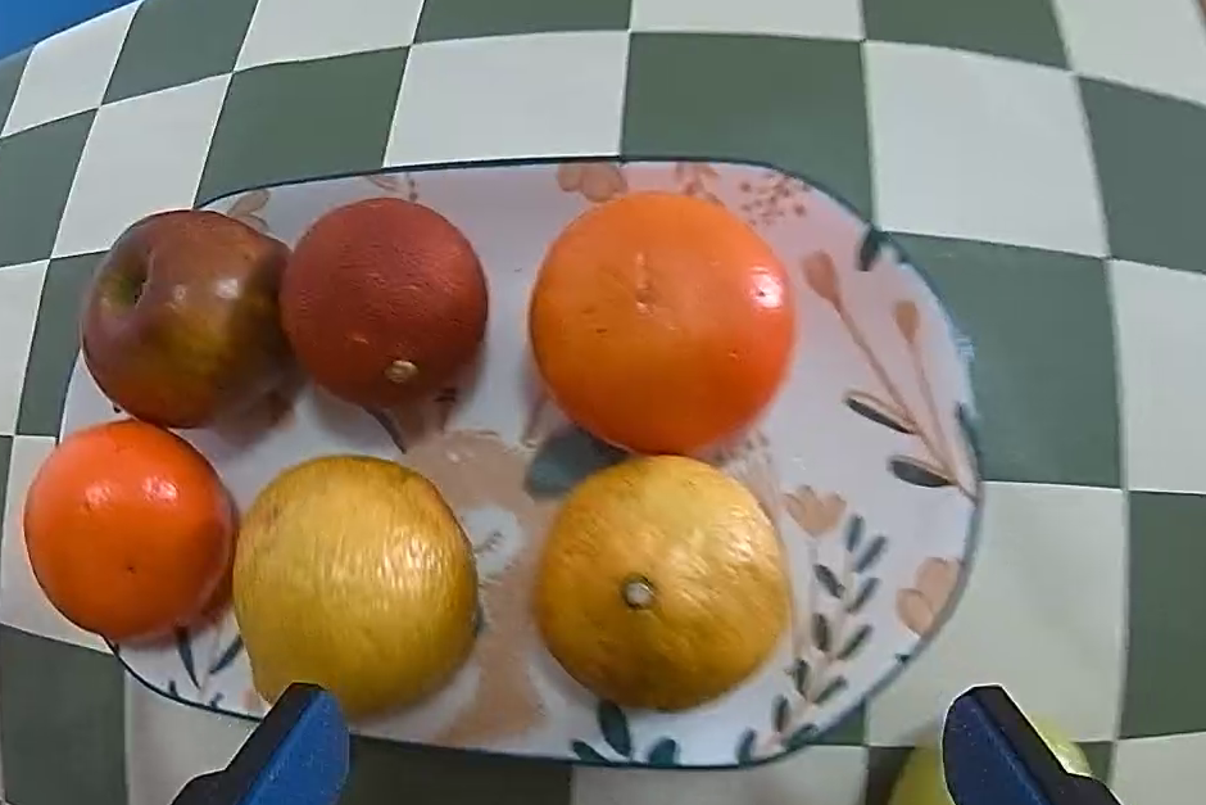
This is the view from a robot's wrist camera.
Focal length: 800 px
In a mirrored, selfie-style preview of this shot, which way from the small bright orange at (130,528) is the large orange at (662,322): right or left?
Left

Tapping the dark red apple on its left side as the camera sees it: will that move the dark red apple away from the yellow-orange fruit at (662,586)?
No

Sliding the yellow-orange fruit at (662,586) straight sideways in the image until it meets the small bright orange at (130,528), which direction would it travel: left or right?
Left

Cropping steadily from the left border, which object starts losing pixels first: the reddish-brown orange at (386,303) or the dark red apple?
The dark red apple

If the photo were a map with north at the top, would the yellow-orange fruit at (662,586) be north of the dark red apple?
No

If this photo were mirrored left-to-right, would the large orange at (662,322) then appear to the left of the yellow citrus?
Yes

